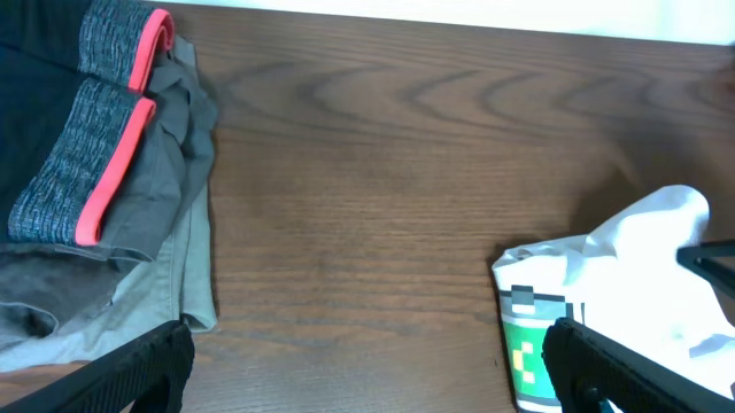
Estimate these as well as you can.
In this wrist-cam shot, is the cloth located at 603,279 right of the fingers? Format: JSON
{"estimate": true}
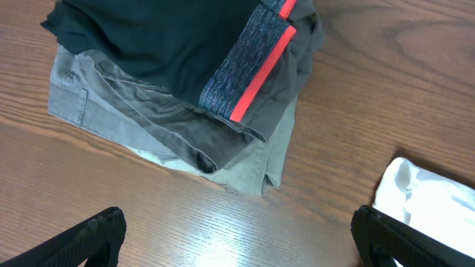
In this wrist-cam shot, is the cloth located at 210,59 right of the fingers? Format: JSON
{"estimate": false}
